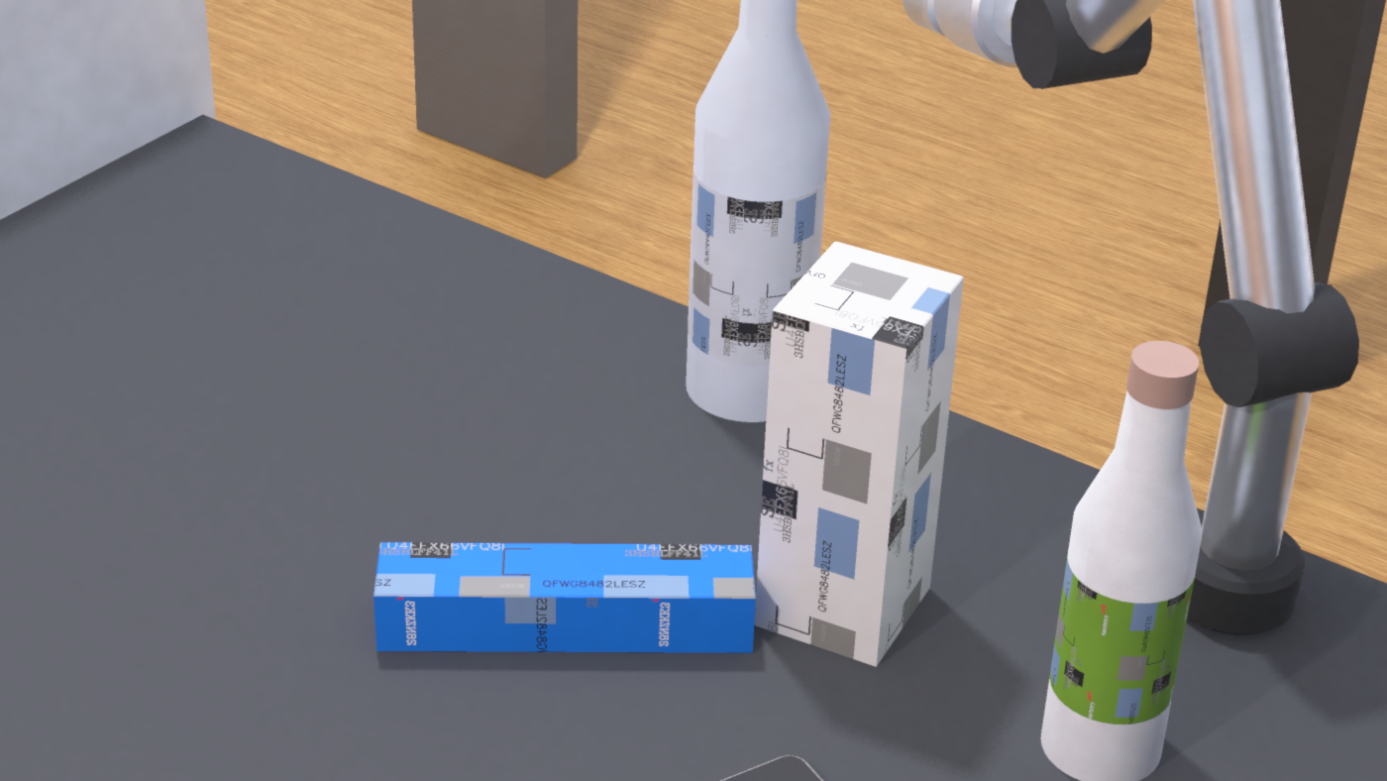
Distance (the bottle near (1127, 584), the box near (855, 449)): 0.153m
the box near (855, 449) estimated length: 0.212m
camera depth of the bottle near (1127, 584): 1.127m
